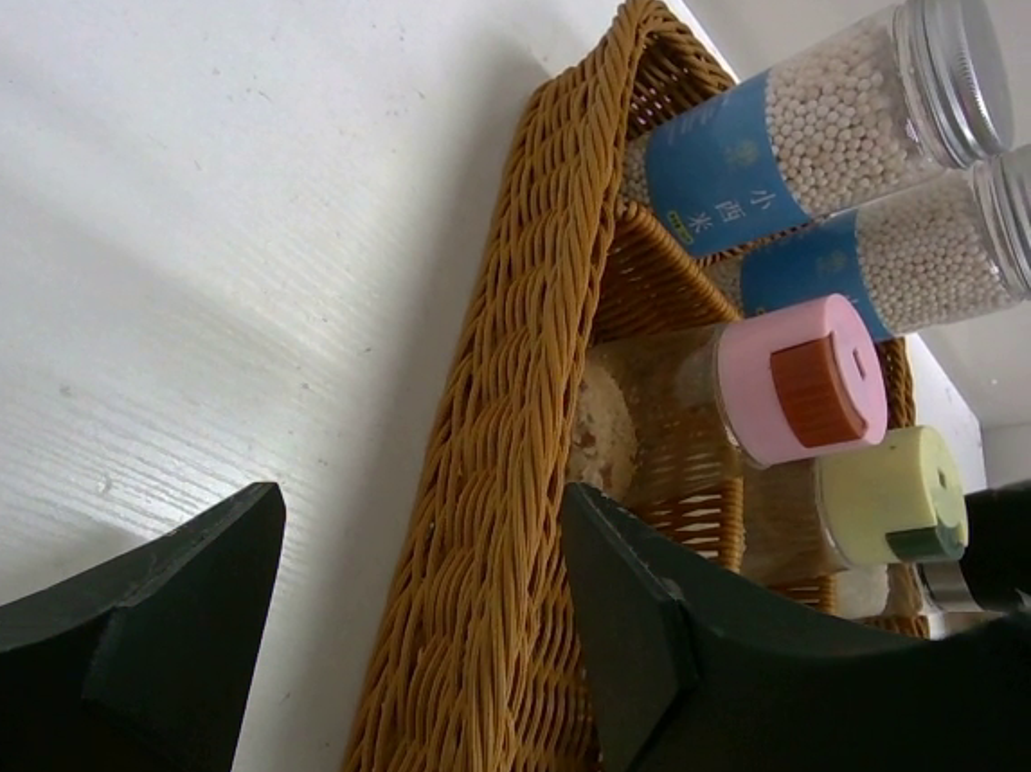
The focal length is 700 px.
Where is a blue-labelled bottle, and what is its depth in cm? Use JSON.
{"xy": [900, 99], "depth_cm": 21.8}
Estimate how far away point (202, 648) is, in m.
0.104
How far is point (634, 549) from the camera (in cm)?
10.2
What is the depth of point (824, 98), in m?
0.232
